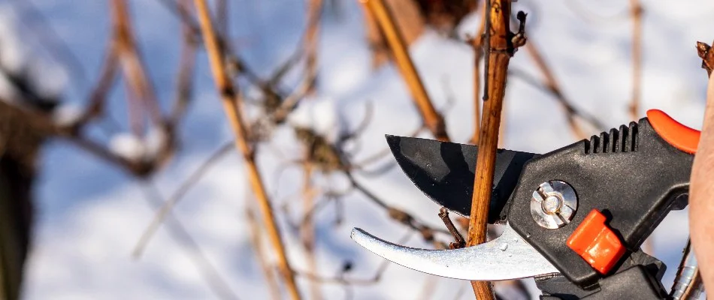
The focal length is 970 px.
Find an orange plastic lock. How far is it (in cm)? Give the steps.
Position in the image: (596, 243)
Endpoints: (582, 220), (611, 268)
Apparent span = √((611 − 582)² + (268 − 220)²) = 56 px
Actual span ≈ 1.5 cm
Distance = focal length × actual span ÷ apparent span = 970 × 1.5 ÷ 56 = 26.0 cm
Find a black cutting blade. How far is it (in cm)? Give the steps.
Position in the image: (456, 172)
Endpoints: (391, 153), (515, 186)
Apparent span = √((515 − 391)² + (186 − 153)²) = 128 px
Actual span ≈ 3.6 cm
Distance = focal length × actual span ÷ apparent span = 970 × 3.6 ÷ 128 = 27.3 cm
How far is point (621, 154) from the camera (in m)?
0.266
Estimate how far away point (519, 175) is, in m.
0.276
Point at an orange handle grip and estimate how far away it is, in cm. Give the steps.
Position in the image: (674, 131)
Endpoints: (647, 112), (697, 146)
Apparent span = √((697 − 647)² + (146 − 112)²) = 60 px
Actual span ≈ 1.6 cm
Distance = focal length × actual span ÷ apparent span = 970 × 1.6 ÷ 60 = 25.9 cm
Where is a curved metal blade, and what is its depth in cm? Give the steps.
Position in the image: (467, 259)
Endpoints: (352, 238), (557, 269)
Apparent span = √((557 − 352)² + (269 − 238)²) = 207 px
Actual span ≈ 5.6 cm
Distance = focal length × actual span ÷ apparent span = 970 × 5.6 ÷ 207 = 26.2 cm
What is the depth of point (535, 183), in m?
0.273
